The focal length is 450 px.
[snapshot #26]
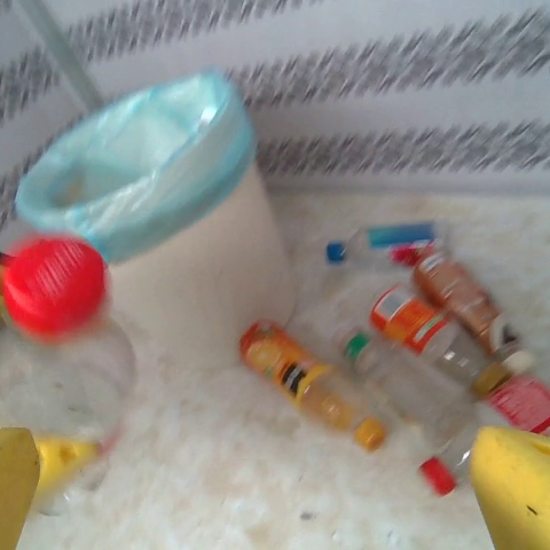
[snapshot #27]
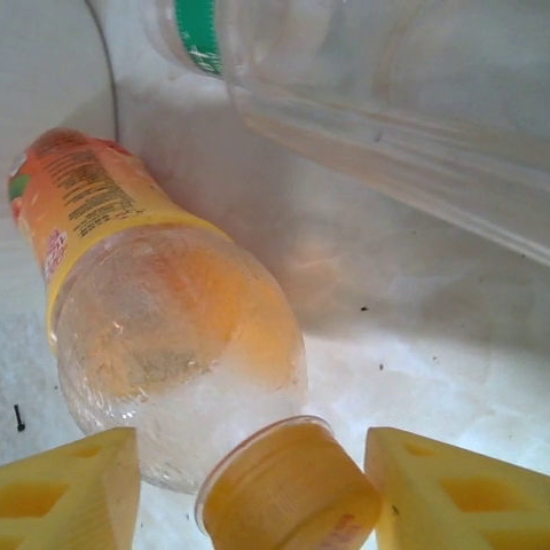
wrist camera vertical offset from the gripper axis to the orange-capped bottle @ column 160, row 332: up 20 mm
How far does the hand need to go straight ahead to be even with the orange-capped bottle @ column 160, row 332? approximately 13 mm
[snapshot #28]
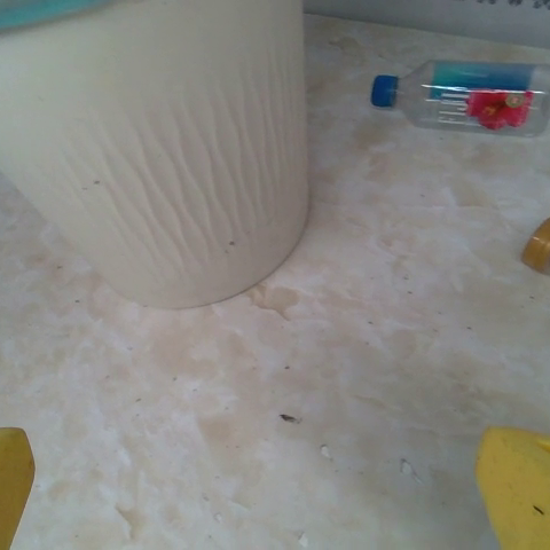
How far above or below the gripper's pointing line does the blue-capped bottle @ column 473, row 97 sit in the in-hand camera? up 44 mm
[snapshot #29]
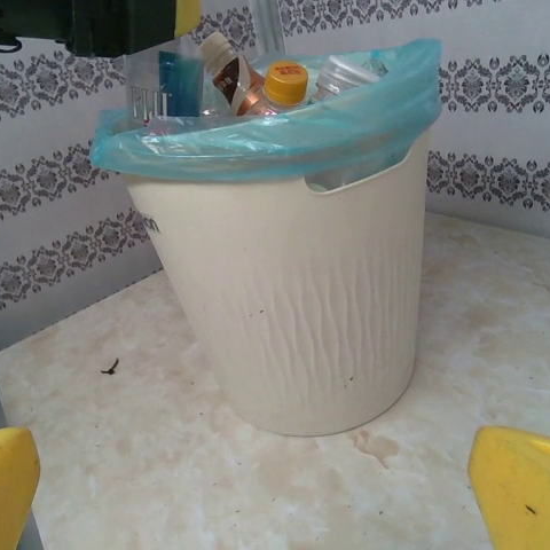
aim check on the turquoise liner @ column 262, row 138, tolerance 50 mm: yes
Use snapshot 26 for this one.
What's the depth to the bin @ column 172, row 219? approximately 433 mm
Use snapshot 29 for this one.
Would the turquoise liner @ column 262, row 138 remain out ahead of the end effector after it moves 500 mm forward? no
